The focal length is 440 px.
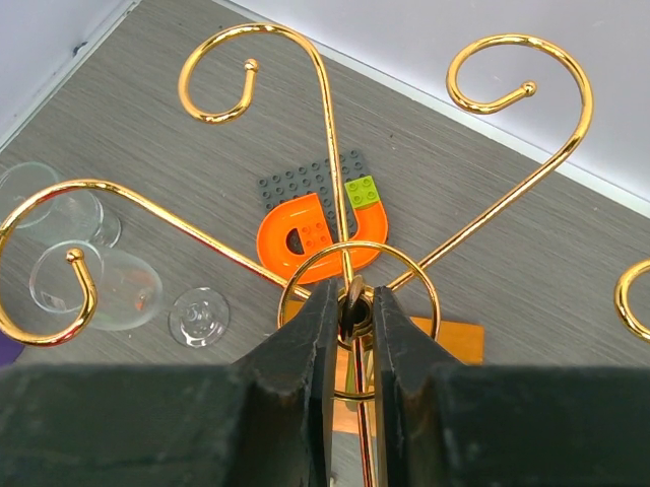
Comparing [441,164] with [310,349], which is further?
[441,164]

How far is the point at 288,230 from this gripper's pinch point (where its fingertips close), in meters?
0.339

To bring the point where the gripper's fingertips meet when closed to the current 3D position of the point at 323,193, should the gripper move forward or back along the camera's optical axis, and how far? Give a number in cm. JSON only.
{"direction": "forward", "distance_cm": 36.0}

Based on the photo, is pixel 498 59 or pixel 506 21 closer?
pixel 506 21

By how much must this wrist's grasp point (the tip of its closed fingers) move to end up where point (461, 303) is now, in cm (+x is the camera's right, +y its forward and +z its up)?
(13.8, 31.6, -4.8)

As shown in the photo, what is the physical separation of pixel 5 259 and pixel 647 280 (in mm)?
731

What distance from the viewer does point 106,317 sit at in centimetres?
32.1

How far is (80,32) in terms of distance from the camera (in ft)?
2.226

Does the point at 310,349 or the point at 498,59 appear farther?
the point at 498,59

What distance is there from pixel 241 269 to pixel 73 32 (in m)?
0.461

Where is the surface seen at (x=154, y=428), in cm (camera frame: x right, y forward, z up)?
(-1.2, 3.3, -1.4)

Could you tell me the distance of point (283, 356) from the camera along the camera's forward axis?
8.6 centimetres

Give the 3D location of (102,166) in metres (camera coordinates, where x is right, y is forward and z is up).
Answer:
(-0.273, 0.566, 0.095)

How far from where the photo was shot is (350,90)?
0.560 metres

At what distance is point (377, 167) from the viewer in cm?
52.3

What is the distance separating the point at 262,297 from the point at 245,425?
45.8 cm

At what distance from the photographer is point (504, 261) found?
1.551 ft

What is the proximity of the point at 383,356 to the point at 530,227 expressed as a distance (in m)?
0.454

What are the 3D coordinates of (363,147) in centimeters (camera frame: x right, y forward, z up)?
(4.8, 53.4, 11.7)

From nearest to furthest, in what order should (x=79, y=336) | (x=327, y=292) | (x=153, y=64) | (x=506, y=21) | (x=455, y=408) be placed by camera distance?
(x=455, y=408), (x=327, y=292), (x=506, y=21), (x=79, y=336), (x=153, y=64)

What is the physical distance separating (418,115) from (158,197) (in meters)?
0.332

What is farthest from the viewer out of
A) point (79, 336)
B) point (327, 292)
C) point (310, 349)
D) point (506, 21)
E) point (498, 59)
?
point (79, 336)

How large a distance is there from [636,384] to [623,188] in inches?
22.03

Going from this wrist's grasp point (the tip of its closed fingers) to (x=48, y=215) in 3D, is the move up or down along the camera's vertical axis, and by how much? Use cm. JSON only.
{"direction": "up", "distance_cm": 4.3}

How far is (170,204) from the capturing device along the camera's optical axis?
1.772ft

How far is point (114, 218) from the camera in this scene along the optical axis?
53.3 cm

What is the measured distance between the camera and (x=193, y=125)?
1.868ft
